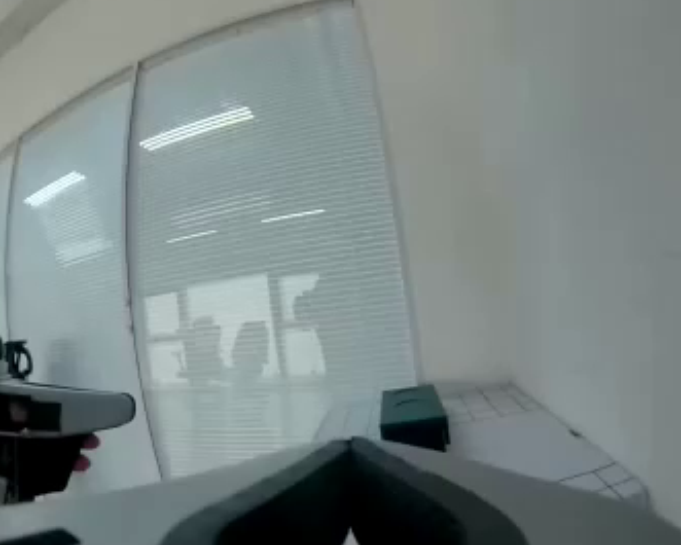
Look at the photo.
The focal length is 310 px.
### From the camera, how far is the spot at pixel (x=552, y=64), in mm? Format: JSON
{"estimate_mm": 425}

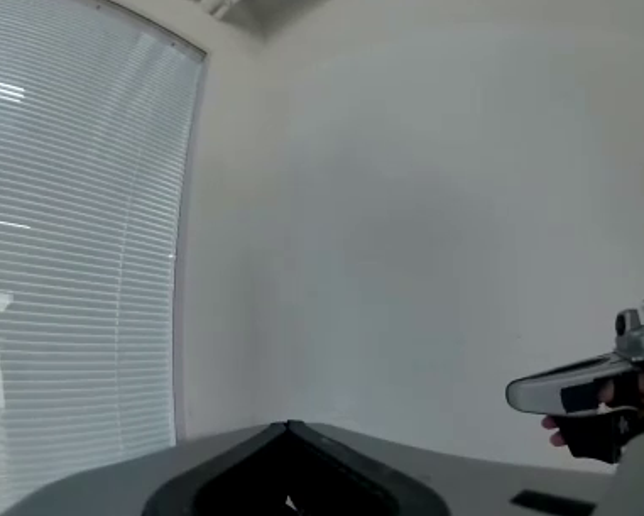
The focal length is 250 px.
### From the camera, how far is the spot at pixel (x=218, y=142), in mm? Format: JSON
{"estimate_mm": 892}

